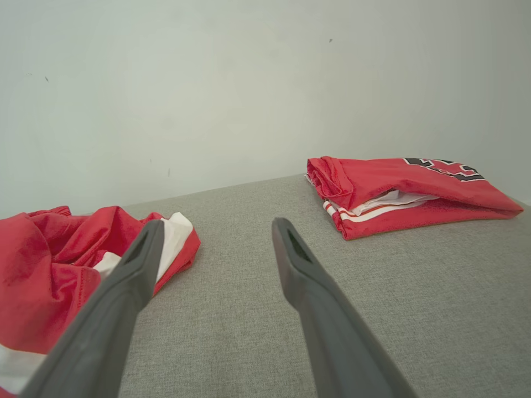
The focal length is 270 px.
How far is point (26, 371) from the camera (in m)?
0.181
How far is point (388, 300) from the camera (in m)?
0.217
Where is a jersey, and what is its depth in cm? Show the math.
Position in the image: (404, 190)
Endpoints: (320, 197), (514, 202)
Size in pixels = √((514 − 320)² + (202 − 197)²) = 194 px
Real size ≈ 20.3 cm
Distance from the camera = focal length × real size / size in pixels = 270 × 20.3 / 194 = 28.3 cm
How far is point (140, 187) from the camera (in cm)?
64.7
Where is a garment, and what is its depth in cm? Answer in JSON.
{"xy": [34, 271], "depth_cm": 19.3}
